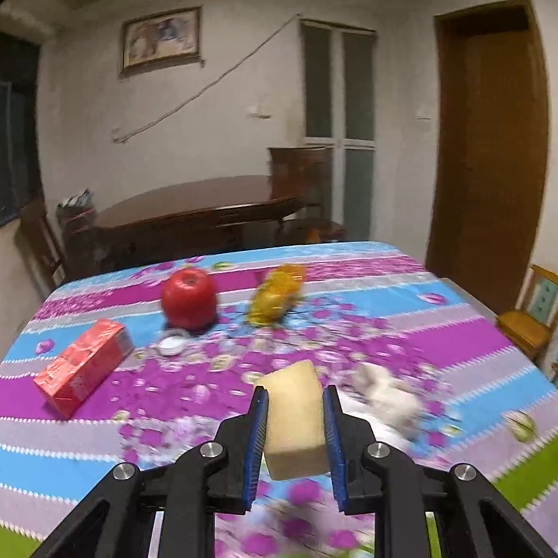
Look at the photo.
If crop_x is updated from the yellow wrapper at (276, 293)'s center x to the red apple at (189, 298)'s center x, does the crop move toward the right or left? Return JSON.
=> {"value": "left"}
After rotating the image a quarter turn to the left, would the pale yellow sponge block at (295, 418) sit below or above the small wooden chair at (532, 314)? Return JSON.
=> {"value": "below"}
If this photo were flipped horizontally, left to right, would the yellow wrapper at (276, 293) be on the left or right side of the red apple at (189, 298)? Return JSON.
=> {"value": "left"}
Shifting the pale yellow sponge block at (295, 418) which way, left or right in the camera view, would widen the horizontal gap between it and the white cap at (171, 341)? Return JSON.
=> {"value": "right"}
To centre the small wooden chair at (532, 314), which direction would be productive to pan, right or left? Return JSON.
=> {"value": "right"}
